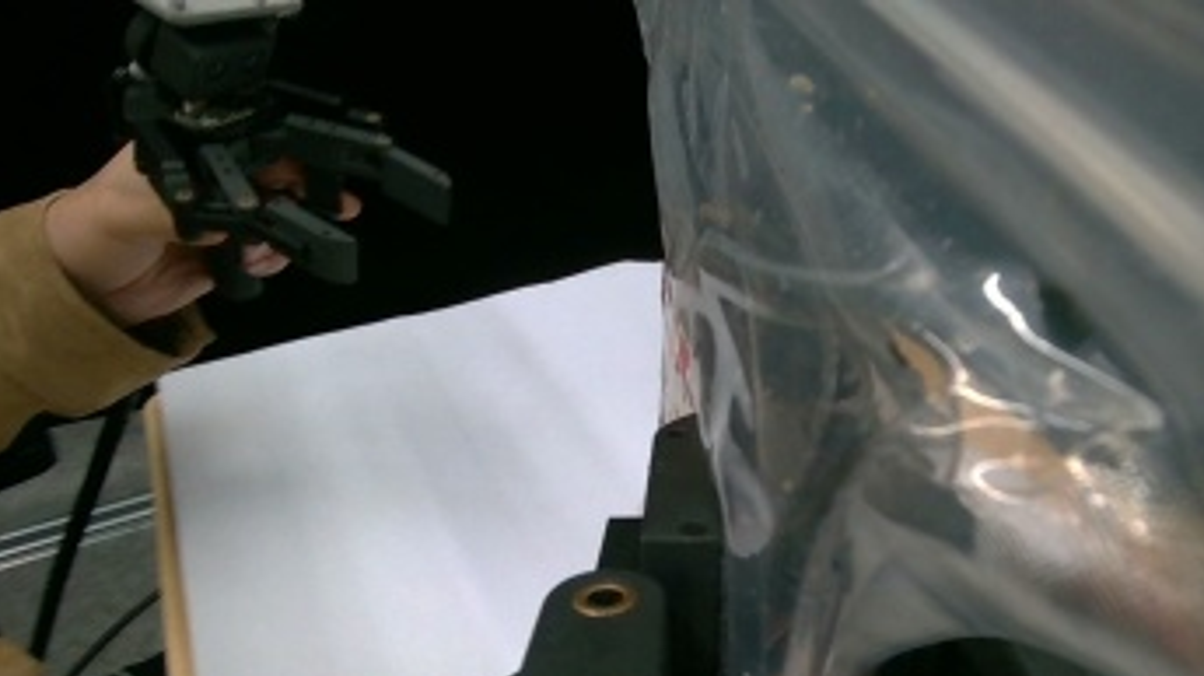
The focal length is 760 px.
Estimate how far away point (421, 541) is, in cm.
47.2
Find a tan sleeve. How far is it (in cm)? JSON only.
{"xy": [61, 362], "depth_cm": 40.8}
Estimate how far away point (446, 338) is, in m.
0.634
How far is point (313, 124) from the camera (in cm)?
37.3
